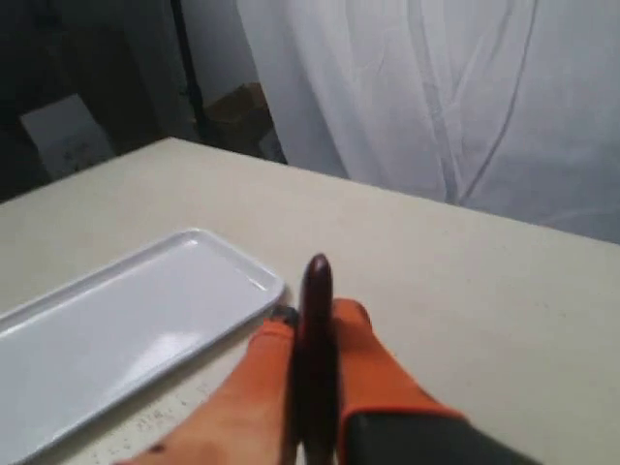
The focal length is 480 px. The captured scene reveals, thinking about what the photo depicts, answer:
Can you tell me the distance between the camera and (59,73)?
5.139 ft

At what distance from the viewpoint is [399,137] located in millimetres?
721

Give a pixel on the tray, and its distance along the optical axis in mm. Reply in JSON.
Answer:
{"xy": [117, 325], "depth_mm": 443}

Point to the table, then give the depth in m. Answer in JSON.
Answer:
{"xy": [464, 281], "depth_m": 0.415}

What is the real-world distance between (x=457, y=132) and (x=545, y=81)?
13.3 cm

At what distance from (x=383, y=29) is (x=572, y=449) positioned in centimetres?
54.5

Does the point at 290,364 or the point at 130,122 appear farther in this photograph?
the point at 130,122

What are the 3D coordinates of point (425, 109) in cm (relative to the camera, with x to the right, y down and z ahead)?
(16.2, -14.3, 66.3)

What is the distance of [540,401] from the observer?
11.85 inches

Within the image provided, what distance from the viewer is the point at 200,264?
509 mm

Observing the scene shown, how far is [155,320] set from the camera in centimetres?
43.9

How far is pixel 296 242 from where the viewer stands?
1.706ft

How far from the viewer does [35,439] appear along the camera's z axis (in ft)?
1.114

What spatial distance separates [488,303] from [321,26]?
524 millimetres

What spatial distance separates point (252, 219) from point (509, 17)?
14.51 inches

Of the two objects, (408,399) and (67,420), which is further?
(67,420)

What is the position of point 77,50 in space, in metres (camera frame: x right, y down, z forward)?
(-0.770, -0.541, 1.608)

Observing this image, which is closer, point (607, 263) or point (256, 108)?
point (607, 263)

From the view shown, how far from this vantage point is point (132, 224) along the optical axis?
63.7 centimetres
